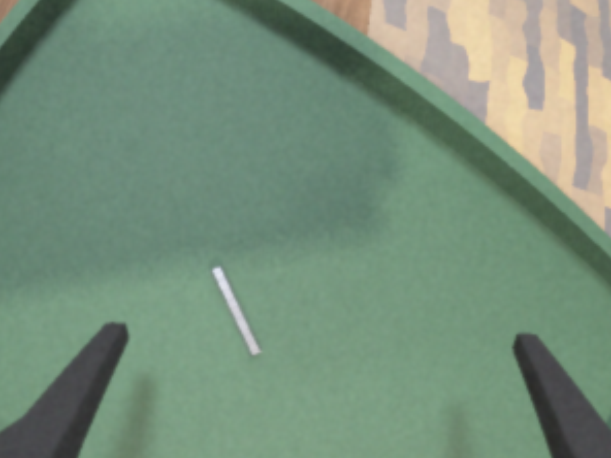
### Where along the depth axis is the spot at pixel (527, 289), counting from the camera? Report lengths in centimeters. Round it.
19

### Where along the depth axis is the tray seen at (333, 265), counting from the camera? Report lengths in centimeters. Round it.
17

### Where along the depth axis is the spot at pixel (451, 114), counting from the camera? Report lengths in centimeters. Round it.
17

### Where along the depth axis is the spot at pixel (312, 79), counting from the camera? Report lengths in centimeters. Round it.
18

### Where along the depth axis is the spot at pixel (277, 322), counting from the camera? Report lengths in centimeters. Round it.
17

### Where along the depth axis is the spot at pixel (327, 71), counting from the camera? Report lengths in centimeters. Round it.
18

